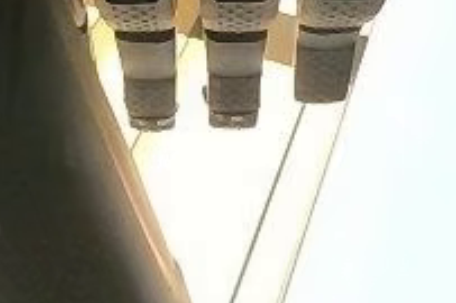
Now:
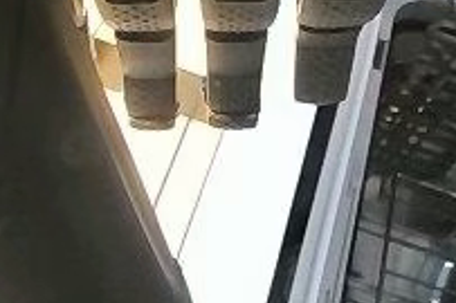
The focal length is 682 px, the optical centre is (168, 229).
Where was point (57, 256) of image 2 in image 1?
on the gripper
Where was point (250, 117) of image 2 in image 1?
on the gripper
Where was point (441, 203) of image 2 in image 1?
out of view
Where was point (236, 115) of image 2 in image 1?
on the gripper
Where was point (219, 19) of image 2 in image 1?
on the gripper
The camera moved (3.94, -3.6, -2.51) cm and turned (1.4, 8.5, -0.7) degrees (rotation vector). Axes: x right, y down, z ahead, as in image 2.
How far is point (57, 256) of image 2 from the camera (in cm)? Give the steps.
In image 1: it moves with the camera, so can't triangulate
Estimated depth ≈ 6.1 cm
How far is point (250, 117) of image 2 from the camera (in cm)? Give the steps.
In image 1: it moves with the camera, so can't triangulate
Estimated depth ≈ 17.4 cm
